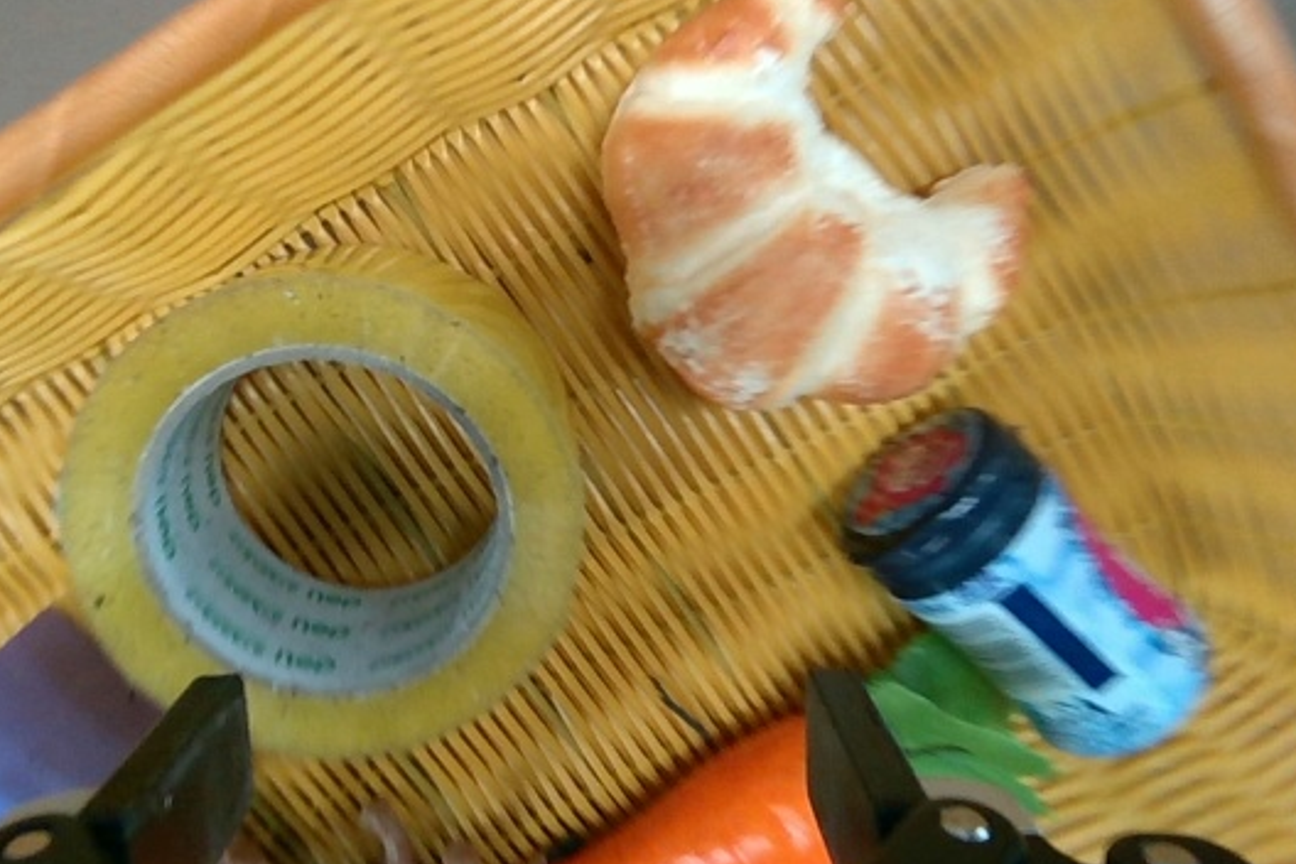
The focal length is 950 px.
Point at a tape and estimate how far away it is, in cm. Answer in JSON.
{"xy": [354, 668], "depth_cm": 21.9}
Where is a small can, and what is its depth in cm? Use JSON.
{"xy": [975, 538], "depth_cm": 21.1}
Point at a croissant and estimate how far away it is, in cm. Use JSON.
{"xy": [786, 276], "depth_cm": 19.4}
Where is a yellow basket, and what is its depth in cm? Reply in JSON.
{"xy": [408, 79], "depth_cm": 20.1}
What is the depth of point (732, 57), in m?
0.195
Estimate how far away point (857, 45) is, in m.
0.224
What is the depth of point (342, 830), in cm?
27.1
